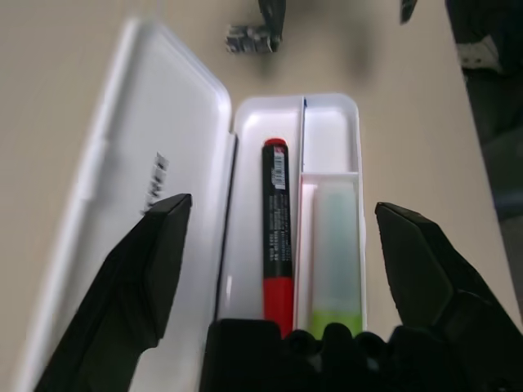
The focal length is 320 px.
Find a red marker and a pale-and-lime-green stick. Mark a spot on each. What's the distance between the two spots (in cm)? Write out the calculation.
Red marker: pixel (277, 236), depth ≈ 19.3 cm
Pale-and-lime-green stick: pixel (336, 256), depth ≈ 19.2 cm
Offset in the image plane ≈ 3.7 cm
Depth offset = 19.3 - 19.2 = 0.1 cm
Distance = √(offset in the image plane² + depth offset²) = √(3.7² + 0.1²) = 3.7 cm
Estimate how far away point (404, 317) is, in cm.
9.5
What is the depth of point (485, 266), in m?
0.178
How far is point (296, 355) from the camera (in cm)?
6.1
